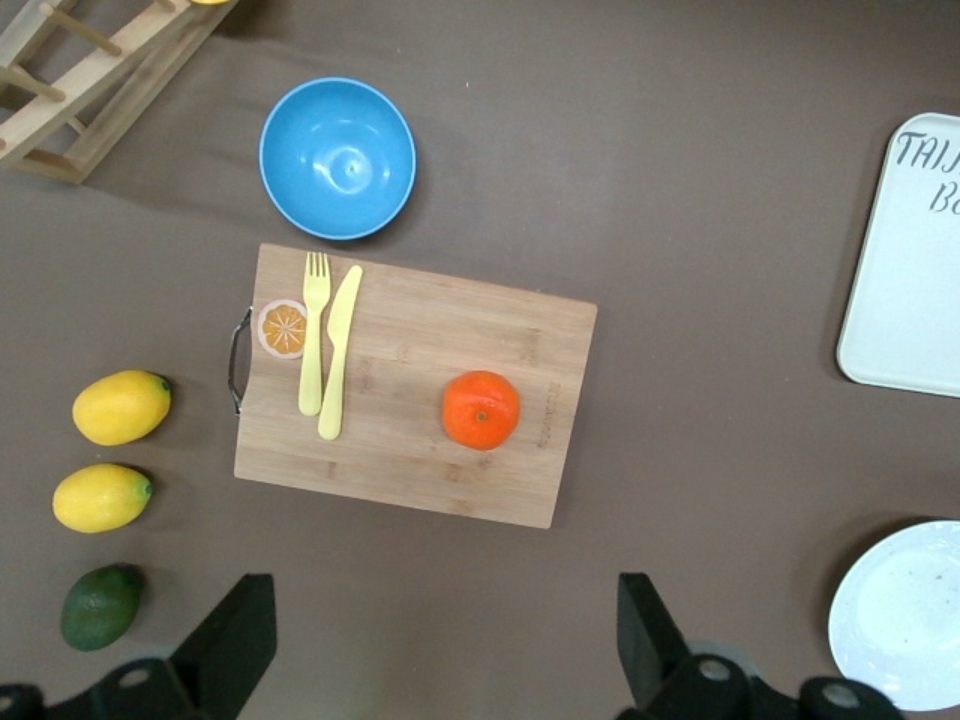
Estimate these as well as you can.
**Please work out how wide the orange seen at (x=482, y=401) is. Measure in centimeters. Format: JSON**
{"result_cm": 7.1}

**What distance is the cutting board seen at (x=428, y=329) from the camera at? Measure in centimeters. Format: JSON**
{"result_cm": 57.1}

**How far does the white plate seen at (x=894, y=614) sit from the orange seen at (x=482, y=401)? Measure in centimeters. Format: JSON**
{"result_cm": 53.1}

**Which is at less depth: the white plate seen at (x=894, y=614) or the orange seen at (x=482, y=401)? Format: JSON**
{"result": "orange"}

